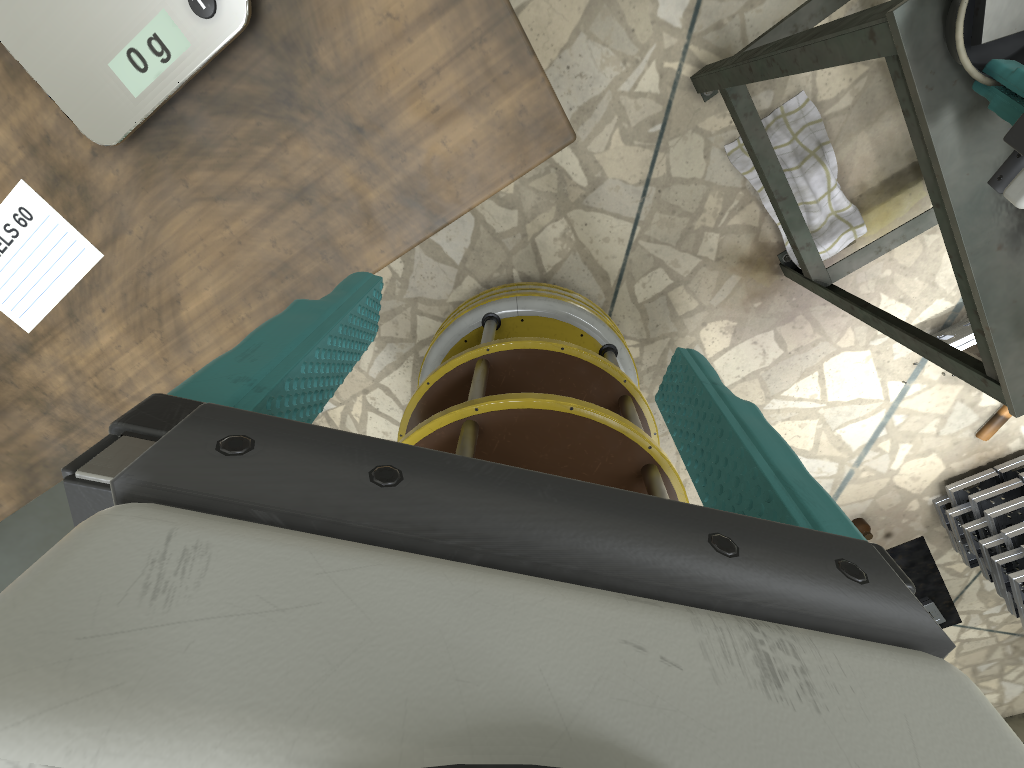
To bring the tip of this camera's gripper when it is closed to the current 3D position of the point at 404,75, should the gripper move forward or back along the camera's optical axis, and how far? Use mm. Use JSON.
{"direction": "forward", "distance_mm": 170}

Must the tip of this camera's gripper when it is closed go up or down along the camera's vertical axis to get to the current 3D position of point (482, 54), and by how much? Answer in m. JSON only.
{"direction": "up", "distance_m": 0.219}

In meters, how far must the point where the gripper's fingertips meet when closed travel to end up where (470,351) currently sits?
0.783

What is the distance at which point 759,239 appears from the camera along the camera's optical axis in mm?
1267

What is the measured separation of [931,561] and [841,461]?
626mm

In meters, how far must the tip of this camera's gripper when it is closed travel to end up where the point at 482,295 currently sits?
1.111

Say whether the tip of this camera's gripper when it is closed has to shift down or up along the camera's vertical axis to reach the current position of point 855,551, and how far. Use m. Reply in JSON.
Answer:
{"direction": "down", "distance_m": 0.043}

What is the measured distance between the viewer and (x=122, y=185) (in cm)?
39.8

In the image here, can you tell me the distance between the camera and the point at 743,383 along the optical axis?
146.2 centimetres

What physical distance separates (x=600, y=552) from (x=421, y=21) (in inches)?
15.60

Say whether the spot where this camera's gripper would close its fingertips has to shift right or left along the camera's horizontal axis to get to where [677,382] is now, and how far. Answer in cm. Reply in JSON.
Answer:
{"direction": "right", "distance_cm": 5.4}

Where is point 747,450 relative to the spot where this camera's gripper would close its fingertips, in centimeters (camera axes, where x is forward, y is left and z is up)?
(-6.0, -5.5, -3.3)

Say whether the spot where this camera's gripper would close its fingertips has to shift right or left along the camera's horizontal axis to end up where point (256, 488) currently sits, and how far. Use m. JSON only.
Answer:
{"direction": "left", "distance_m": 0.037}

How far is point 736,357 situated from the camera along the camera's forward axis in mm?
1424

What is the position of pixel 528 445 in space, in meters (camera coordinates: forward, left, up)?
(0.780, -0.026, -0.098)

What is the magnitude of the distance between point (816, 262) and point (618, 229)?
46.6 centimetres

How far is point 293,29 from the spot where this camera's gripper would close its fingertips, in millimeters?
326

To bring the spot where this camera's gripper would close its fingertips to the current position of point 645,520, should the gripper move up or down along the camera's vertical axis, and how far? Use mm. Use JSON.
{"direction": "down", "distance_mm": 37}

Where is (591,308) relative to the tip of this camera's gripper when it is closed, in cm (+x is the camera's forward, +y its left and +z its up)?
(105.4, -19.7, 17.6)

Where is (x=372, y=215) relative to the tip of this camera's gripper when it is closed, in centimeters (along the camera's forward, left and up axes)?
(21.7, 12.0, 12.3)
